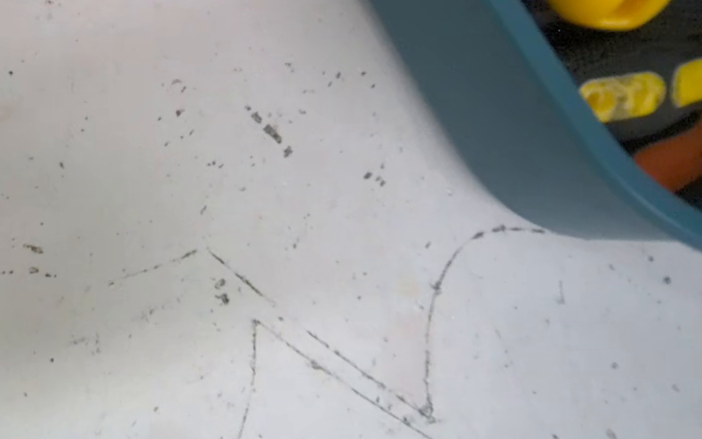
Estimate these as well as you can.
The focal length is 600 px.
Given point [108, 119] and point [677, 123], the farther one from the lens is point [677, 123].
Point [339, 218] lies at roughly 192 mm from the camera.
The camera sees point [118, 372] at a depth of 165 mm.
